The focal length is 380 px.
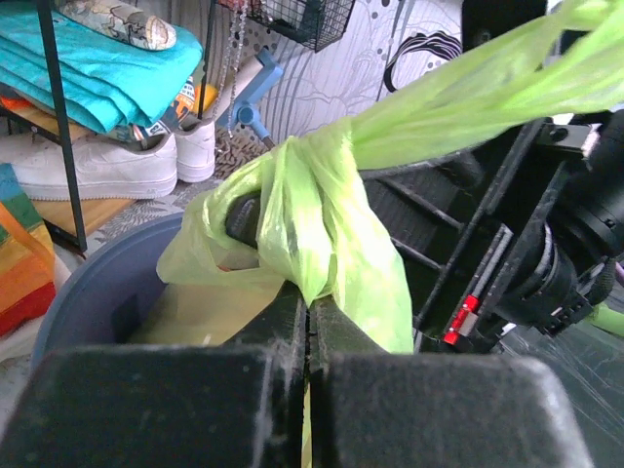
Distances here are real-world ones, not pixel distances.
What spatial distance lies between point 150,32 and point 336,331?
54.4 centimetres

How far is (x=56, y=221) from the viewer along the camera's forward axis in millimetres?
556

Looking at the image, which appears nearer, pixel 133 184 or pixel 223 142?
pixel 133 184

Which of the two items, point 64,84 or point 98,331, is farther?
point 64,84

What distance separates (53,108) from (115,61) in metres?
0.091

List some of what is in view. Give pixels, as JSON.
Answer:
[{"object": "knot", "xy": [314, 189]}]

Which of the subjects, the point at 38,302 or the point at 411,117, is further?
the point at 38,302

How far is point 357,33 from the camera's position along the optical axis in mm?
697

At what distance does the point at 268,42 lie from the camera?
2.542 ft

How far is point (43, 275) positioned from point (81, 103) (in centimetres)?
21.6

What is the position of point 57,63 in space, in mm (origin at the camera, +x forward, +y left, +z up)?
(375, 256, 176)

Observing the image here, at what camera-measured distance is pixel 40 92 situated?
0.422 meters

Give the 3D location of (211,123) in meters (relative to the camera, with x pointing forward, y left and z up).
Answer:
(0.647, 0.173, 0.200)

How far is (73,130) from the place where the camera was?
447 millimetres

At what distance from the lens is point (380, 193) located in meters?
0.161

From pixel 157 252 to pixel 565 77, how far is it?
0.288 m

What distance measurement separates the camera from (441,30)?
2.099 feet

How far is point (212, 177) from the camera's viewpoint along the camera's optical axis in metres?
0.780
